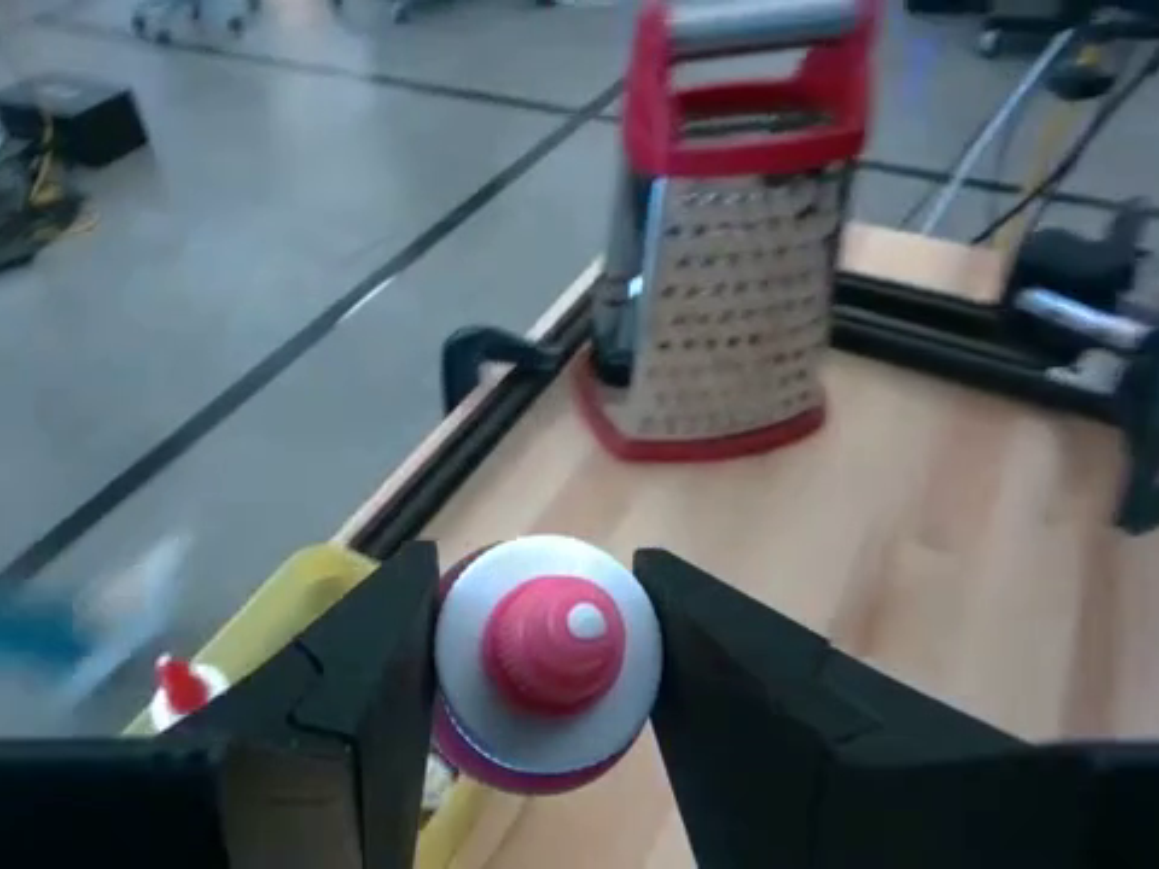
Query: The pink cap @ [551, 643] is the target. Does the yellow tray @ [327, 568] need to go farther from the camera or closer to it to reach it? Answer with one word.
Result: closer
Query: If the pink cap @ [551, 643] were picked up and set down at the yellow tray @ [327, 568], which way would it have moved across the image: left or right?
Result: left
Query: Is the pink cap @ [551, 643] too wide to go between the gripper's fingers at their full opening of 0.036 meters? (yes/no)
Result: no
